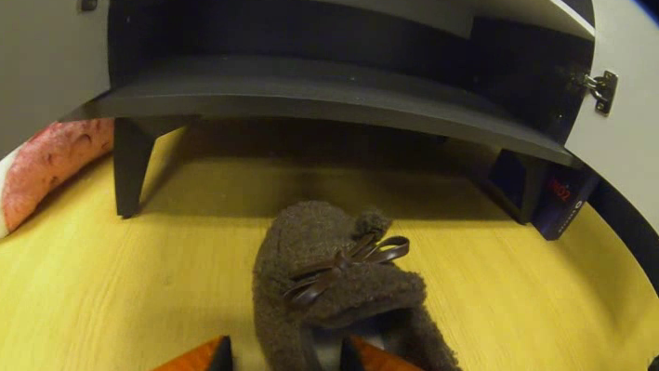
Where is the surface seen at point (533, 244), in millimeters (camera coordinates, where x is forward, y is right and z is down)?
(286, 244, 66)

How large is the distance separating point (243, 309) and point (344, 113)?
154mm

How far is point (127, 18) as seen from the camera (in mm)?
151

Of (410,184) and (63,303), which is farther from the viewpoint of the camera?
(410,184)

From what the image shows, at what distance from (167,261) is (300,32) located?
0.368 meters

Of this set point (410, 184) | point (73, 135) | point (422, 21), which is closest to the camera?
point (73, 135)

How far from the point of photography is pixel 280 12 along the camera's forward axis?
340 millimetres

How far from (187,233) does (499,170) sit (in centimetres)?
40.6

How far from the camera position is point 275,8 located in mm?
335

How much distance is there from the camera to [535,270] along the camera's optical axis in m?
0.248

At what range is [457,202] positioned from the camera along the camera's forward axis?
0.324m

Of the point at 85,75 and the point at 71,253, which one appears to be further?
the point at 71,253

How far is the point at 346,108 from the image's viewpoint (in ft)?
0.605

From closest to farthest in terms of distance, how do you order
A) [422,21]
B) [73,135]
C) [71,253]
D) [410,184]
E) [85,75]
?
[85,75]
[71,253]
[73,135]
[410,184]
[422,21]

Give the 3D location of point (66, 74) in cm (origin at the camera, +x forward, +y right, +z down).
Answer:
(10.3, -13.6, -7.7)

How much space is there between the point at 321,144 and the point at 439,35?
288mm

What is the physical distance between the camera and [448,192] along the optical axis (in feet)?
1.108

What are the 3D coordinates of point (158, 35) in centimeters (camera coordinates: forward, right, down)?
(24.8, -17.5, -19.6)

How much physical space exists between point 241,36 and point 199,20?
2.56 inches

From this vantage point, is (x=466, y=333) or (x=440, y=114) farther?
(x=440, y=114)

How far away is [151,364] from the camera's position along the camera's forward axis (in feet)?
0.374

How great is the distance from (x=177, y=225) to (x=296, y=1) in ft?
1.166

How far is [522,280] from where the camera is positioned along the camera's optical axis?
23.1cm
